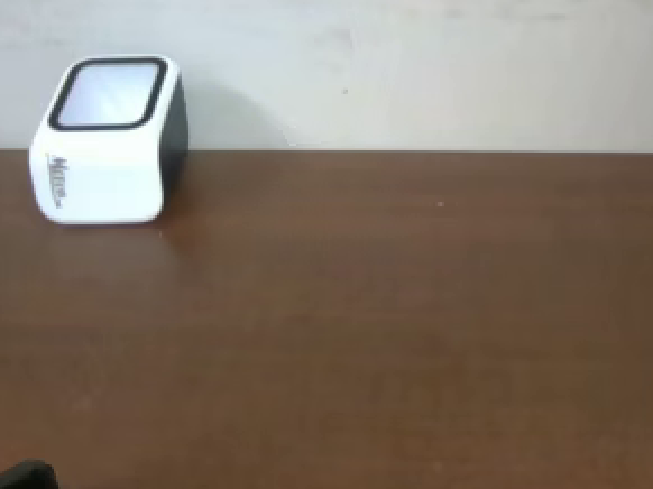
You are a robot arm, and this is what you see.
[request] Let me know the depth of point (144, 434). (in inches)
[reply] It's about 14.0 inches away.
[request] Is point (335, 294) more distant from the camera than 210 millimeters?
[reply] yes
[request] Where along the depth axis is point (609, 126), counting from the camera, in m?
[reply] Somewhere near 0.589 meters.
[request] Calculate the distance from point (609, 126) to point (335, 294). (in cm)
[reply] Looks like 30.3 centimeters.
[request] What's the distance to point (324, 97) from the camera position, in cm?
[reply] That's 61.7 centimeters.
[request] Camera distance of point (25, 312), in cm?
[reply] 45.3 centimeters or so.
